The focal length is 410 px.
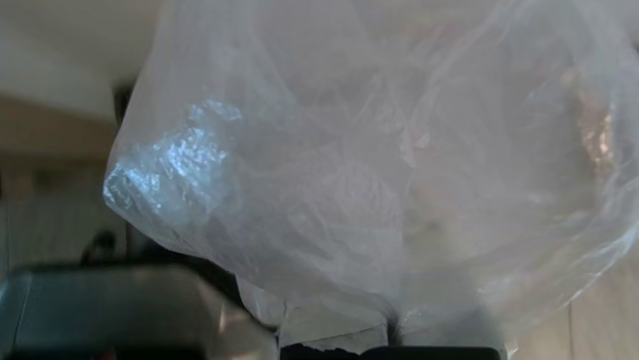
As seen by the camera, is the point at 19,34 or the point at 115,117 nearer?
the point at 19,34

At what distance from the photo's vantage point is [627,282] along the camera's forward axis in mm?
676

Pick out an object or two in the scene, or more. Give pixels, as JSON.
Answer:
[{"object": "trash bag", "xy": [395, 136]}]

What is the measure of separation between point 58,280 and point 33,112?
222mm

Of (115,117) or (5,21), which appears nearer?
(5,21)

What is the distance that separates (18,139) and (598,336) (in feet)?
3.037

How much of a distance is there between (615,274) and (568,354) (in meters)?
0.159

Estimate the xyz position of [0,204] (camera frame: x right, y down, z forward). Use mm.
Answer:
(-615, 47, 808)

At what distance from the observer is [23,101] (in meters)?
0.537

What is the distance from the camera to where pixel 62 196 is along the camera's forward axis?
795 mm

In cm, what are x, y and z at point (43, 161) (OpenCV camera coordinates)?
(-38.3, -2.5, 58.0)

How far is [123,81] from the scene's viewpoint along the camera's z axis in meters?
0.744

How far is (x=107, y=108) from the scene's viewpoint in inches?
28.54

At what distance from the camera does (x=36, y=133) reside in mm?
552

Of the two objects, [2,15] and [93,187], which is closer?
[2,15]

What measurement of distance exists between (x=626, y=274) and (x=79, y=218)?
0.989 meters

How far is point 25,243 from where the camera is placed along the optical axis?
31.63 inches

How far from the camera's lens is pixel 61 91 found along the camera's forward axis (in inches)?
24.15
